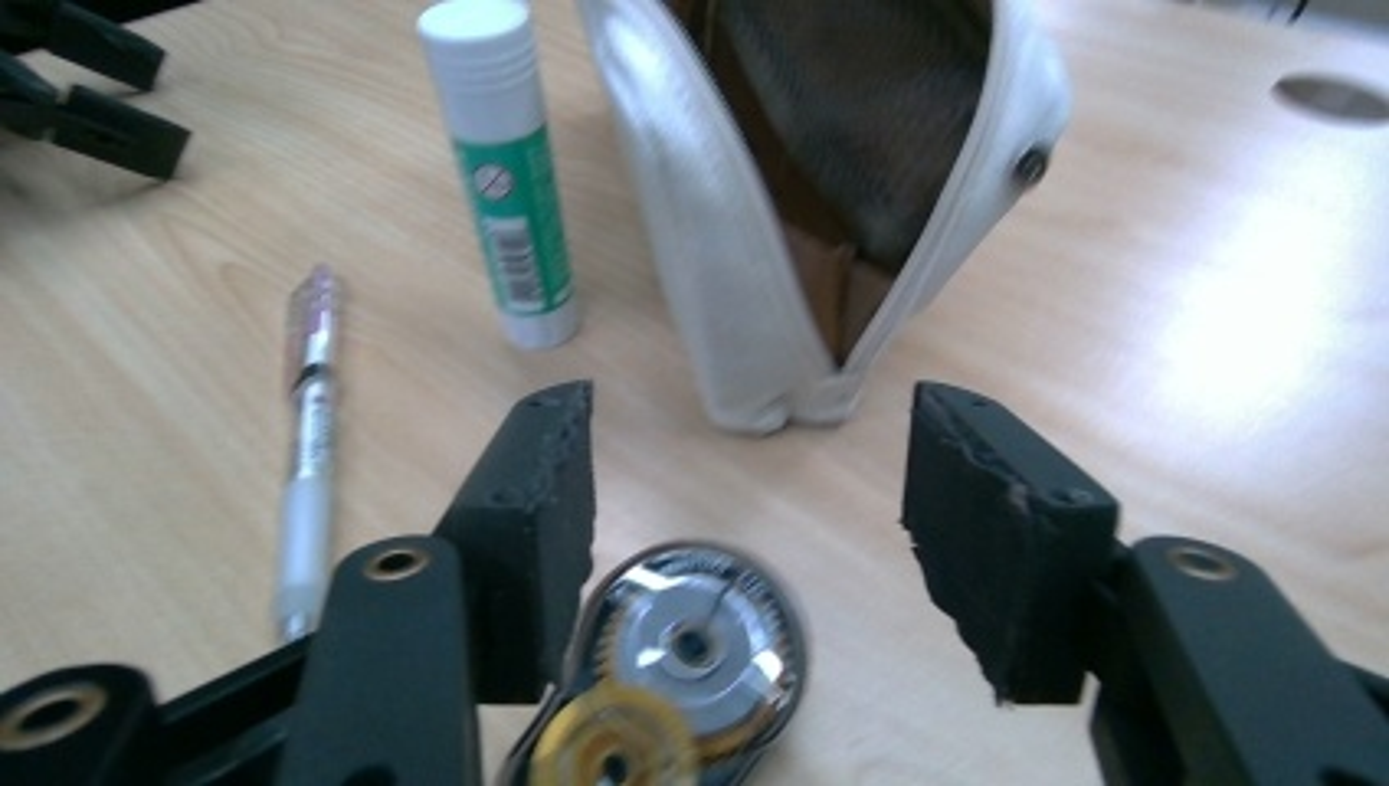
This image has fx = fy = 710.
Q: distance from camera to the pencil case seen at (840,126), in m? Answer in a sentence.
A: The pencil case seen at (840,126) is at a depth of 0.190 m.
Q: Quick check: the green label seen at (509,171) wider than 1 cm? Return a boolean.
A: True
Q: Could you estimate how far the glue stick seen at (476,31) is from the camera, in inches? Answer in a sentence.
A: The estimated depth of the glue stick seen at (476,31) from the camera is 6.2 in.
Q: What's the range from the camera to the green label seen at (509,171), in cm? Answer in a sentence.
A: From the viewpoint of this photo, the green label seen at (509,171) is 17.8 cm away.
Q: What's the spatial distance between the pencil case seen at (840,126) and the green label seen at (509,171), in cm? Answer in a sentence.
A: The segment joining the pencil case seen at (840,126) and the green label seen at (509,171) has a length of 8.8 cm.
